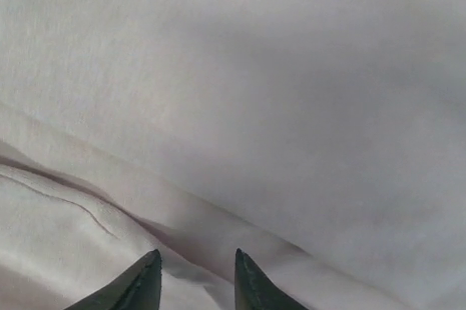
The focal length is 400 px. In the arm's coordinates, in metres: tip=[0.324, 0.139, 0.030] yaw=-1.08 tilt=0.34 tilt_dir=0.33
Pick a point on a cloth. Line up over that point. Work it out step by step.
Cloth: pixel (319, 123)
Spot straight below the gripper: (195, 233)
Gap right in the picture ≈ 0.045 m
Gap up in the picture ≈ 0.048 m
Picture right, in the arm's axes = (cos(yaw), sin(yaw)) = (cos(-1.08), sin(-1.08)) = (0.471, -0.882)
Picture up, in the arm's axes = (-sin(yaw), cos(yaw)) = (0.882, 0.471)
Move = gap right × picture right + gap up × picture up = 0.045 × (0.471, -0.882) + 0.048 × (0.882, 0.471) = (0.064, -0.017) m
Target = tip + move = (0.324, 0.139) + (0.064, -0.017) = (0.388, 0.122) m
Distance to move = √(0.064² + (-0.017)²) = 0.066 m
Lined up already (within 0.02 m)? 0.066 ≥ 0.02, so no
